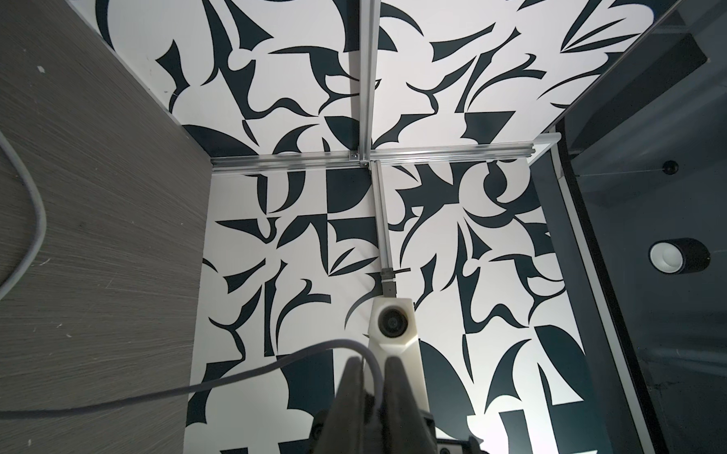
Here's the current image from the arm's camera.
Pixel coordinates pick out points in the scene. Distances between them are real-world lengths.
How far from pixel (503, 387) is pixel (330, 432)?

around 759mm

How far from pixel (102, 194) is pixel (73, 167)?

around 50mm

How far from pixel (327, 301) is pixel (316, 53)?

around 525mm

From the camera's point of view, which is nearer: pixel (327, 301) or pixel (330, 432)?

pixel (330, 432)

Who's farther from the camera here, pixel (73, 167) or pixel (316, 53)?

pixel (316, 53)

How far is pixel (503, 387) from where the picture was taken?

around 666mm

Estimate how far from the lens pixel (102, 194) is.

around 402mm

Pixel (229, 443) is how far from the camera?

around 628mm

